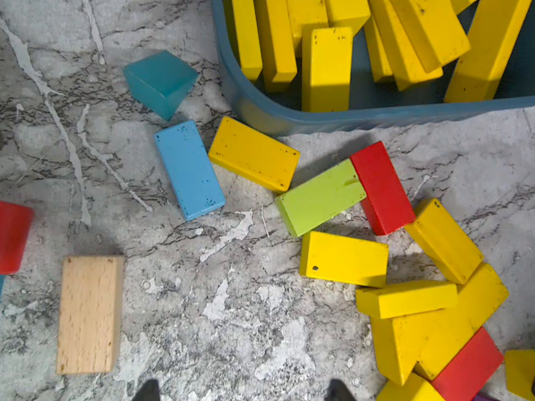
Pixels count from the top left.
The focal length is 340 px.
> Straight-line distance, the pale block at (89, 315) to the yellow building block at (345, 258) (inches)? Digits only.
6.4
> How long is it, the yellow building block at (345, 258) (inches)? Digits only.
2.4
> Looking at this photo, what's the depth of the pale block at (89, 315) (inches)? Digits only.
7.2
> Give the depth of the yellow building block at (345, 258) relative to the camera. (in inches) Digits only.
9.0
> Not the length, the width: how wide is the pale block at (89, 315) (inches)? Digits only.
1.2
